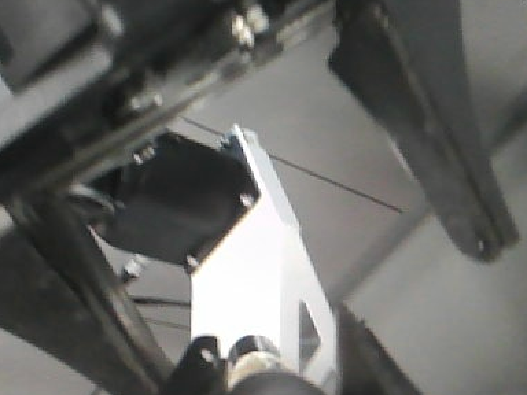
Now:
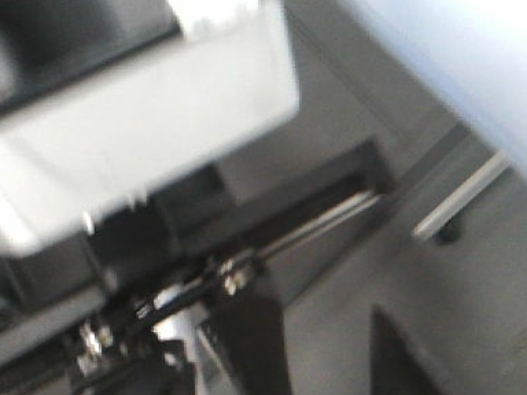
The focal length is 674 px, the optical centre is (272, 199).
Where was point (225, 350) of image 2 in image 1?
moved
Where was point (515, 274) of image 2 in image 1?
out of view
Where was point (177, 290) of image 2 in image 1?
moved
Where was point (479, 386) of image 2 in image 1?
out of view
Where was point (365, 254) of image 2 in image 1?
[512, 149]
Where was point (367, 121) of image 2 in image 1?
out of view
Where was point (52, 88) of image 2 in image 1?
moved
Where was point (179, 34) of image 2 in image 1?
moved
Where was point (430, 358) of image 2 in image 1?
on the gripper
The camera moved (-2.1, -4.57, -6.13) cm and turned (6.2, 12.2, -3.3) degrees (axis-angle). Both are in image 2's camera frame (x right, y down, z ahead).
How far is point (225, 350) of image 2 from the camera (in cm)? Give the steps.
Match in image 1: it moved, so can't triangulate
Estimated depth ≈ 19.2 cm
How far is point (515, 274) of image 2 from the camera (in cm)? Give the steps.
Match in image 1: out of view, so can't triangulate
Estimated depth ≈ 112.9 cm
